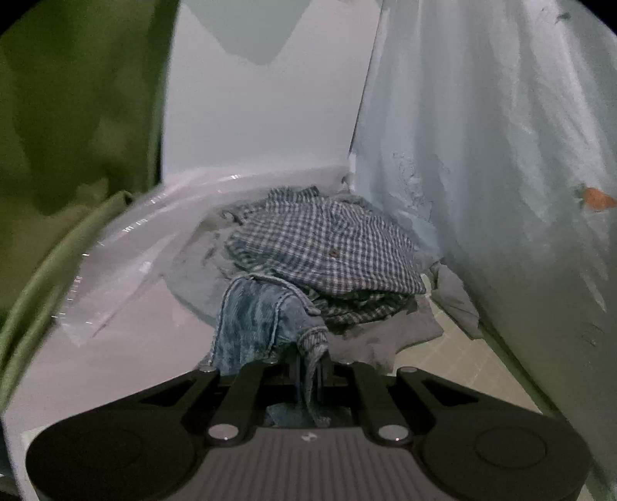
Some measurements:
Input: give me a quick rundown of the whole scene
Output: A black gripper reaches in from the bottom of the frame toward a small pile of clothes, including denim, a checked garment and some grey fabric. There's clear plastic on the left, green material along the left edge, and a shiny pale sheet on the right.
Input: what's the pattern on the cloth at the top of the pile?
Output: It has a small dark-and-white check pattern.
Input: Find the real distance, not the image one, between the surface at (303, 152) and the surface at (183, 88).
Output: 242 mm
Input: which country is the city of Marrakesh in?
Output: Morocco
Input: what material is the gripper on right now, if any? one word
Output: Denim
